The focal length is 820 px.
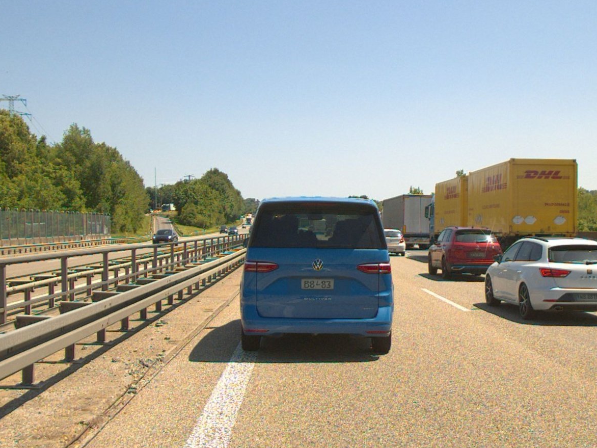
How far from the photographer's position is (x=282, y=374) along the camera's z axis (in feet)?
28.5

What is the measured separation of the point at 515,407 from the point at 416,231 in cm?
5459

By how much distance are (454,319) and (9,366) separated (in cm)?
961

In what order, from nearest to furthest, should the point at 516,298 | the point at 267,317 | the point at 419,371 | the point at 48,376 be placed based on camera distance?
the point at 48,376 → the point at 419,371 → the point at 267,317 → the point at 516,298

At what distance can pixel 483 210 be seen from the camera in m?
34.5

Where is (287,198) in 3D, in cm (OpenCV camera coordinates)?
(-13, -31, 1011)

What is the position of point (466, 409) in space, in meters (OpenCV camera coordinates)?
(1.44, 1.50, 6.98)

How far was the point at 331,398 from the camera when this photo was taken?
7.44m

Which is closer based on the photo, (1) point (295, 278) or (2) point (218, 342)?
(1) point (295, 278)

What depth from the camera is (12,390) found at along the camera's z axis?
7309 millimetres

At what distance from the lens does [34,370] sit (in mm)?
6960

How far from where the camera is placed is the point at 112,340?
10.5 meters

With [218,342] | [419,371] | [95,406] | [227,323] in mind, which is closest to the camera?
[95,406]

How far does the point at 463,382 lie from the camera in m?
8.29

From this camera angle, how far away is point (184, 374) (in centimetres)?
877

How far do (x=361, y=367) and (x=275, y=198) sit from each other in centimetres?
217

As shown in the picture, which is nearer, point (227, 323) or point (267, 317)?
point (267, 317)

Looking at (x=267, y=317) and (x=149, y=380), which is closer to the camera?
(x=149, y=380)

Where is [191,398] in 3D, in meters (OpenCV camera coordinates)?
(-0.97, 1.51, 7.50)

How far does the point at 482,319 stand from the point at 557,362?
4763 mm

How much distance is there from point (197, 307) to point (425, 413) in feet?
28.8

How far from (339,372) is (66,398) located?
3053 millimetres

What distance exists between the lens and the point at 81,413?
6564 millimetres
